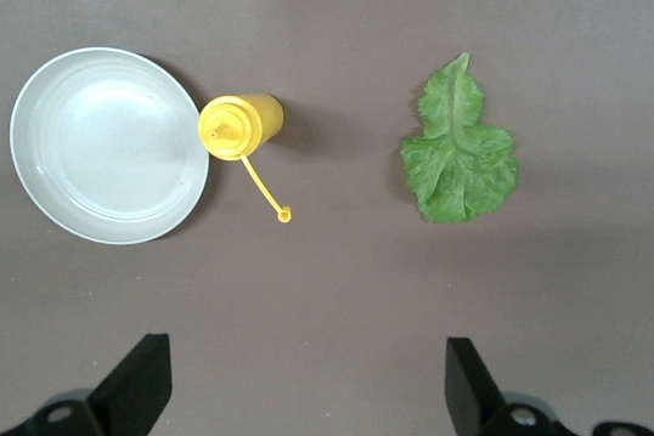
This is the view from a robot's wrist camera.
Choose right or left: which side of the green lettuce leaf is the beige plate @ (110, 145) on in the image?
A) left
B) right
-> A) left
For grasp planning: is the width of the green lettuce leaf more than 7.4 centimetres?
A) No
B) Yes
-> B) Yes
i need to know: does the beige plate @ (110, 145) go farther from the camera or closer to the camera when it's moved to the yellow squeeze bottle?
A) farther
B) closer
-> B) closer
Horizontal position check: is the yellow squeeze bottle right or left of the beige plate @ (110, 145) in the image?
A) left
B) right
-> B) right
